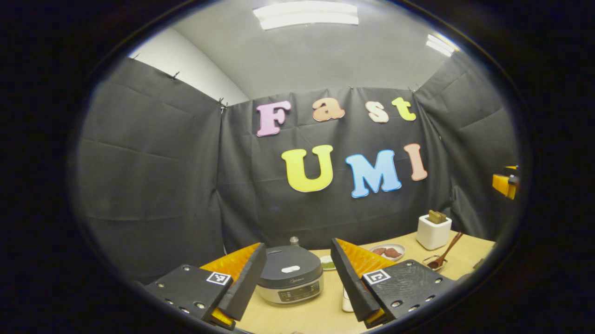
Which is nearer in depth, the point at (274, 97) or the point at (369, 77)? -> point at (274, 97)
the point at (326, 79) further than 1.7 m from cam
Write 1 for yes and 0 for no. -> 1
What distance is the point at (252, 114) from the camera at? Use m. -> 1.166
which is deeper the point at (308, 234) or the point at (265, 105) -> point at (265, 105)
Say the depth of the point at (354, 220). Use m. -> 0.845
Between the point at (274, 97) and the point at (326, 79), what's the distance? Use m. -> 1.915
